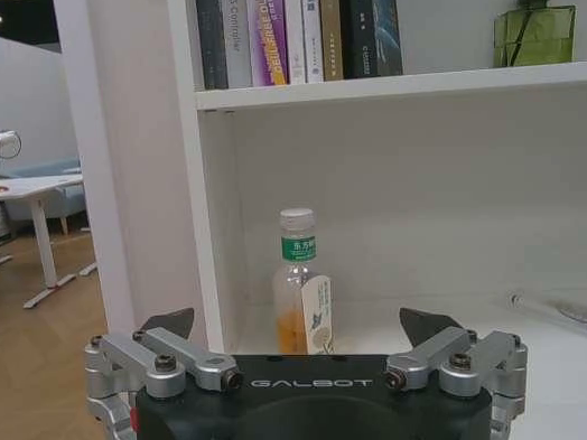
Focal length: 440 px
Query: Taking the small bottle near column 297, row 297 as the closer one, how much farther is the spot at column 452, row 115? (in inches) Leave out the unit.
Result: 6.6
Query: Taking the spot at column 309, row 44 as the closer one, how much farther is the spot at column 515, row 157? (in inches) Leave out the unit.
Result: 8.1
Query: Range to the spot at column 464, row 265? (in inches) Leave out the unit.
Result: 29.2
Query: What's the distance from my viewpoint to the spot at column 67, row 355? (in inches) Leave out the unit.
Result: 84.1
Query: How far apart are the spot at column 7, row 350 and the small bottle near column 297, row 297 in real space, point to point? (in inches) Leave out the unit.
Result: 92.3
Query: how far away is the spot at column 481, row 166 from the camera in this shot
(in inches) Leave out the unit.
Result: 27.7
